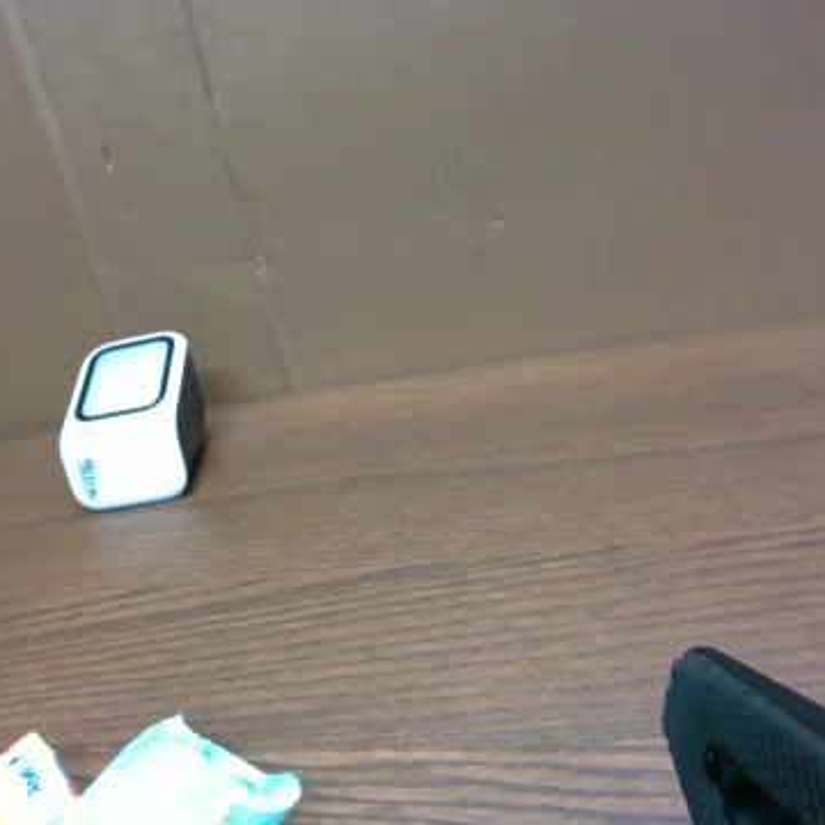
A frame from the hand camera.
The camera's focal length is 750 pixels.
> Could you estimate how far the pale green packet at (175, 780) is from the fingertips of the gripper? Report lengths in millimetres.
220 mm
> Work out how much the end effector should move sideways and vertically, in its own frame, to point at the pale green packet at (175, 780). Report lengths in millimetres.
left: 53 mm and down: 174 mm
